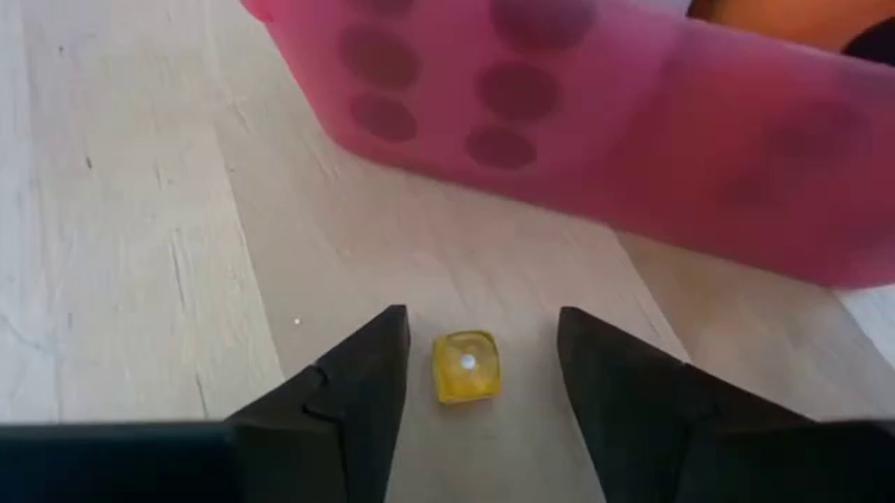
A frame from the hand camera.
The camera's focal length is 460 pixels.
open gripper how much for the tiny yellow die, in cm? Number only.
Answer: 1.5
